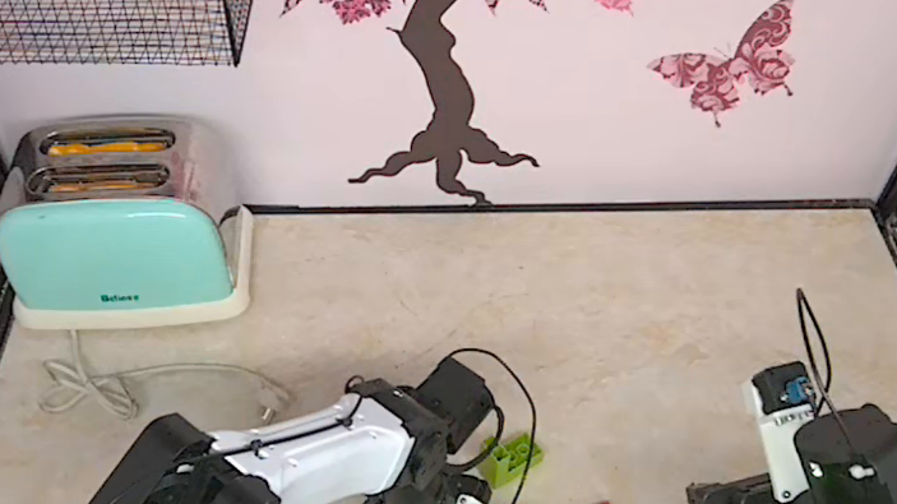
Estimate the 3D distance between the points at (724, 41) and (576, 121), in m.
0.20
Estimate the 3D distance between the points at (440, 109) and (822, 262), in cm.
52.7
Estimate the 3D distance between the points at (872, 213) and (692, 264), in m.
0.27
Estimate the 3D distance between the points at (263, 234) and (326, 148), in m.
0.14
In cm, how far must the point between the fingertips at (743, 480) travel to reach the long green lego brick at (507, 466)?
26.4
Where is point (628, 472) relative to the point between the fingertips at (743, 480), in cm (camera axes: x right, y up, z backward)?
-3.8, -3.9, -23.6
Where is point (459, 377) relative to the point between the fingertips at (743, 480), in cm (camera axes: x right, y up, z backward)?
-23.0, 8.1, -4.4
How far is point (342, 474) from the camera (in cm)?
63.2
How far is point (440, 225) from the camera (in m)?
1.23
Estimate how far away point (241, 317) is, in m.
1.11
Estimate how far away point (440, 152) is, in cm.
121.7
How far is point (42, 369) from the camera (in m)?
1.02
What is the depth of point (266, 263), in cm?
119.3
